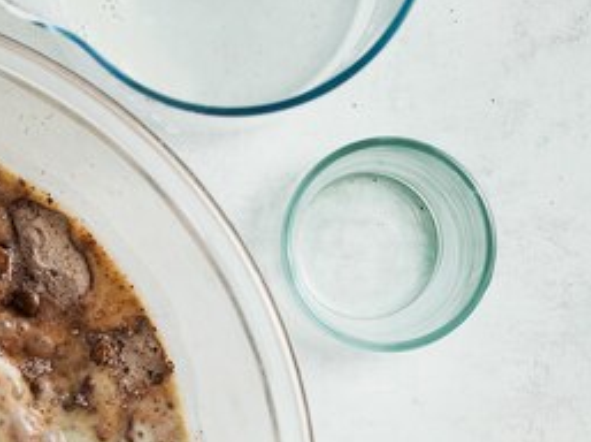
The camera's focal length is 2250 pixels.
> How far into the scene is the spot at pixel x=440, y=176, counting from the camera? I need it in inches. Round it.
That's 24 inches.
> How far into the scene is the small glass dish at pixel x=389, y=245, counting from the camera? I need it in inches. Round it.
That's 24 inches.
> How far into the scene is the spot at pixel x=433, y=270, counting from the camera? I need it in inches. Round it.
That's 24 inches.
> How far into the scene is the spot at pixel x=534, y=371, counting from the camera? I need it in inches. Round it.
That's 24 inches.
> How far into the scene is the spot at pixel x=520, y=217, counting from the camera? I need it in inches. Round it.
That's 24 inches.
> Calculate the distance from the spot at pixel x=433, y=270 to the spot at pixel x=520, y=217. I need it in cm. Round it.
About 3 centimeters apart.
